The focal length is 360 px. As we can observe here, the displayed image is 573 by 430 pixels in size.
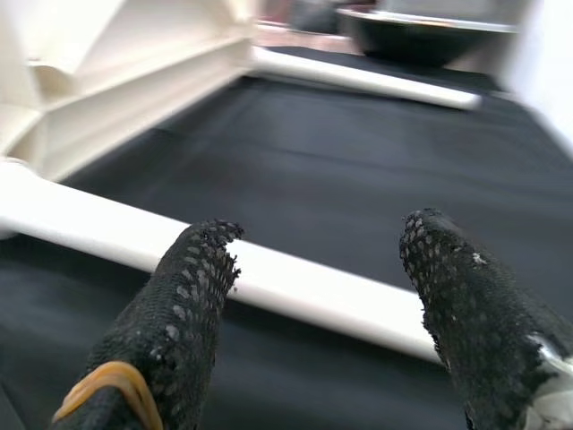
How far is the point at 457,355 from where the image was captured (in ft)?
0.237

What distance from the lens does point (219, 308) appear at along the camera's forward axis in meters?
0.081

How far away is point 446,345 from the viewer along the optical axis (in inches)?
3.01

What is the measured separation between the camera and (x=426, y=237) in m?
0.087

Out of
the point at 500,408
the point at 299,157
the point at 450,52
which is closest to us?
the point at 500,408

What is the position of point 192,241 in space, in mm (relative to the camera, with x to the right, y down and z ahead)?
(-22, 7, 83)

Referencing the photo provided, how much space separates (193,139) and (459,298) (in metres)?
0.416

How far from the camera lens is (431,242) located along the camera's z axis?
0.278 ft

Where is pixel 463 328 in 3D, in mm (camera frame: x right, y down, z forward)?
(34, 23, 70)

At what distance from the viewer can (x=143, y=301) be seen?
0.064m

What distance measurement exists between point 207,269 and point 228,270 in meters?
0.011

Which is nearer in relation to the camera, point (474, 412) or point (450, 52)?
point (474, 412)

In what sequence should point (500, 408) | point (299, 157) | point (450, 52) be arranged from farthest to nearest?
point (450, 52), point (299, 157), point (500, 408)

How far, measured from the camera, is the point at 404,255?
0.322ft

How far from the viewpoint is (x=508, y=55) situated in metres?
0.803

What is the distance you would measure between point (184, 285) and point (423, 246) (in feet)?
0.184

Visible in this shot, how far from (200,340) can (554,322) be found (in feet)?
0.198

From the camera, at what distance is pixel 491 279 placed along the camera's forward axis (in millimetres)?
68

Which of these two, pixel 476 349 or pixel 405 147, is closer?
pixel 476 349

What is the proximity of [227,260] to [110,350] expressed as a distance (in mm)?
34

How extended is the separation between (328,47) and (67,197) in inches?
32.87

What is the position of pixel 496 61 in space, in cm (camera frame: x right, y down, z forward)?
(48.6, -34.2, 83.9)

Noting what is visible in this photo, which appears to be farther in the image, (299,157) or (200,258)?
(299,157)
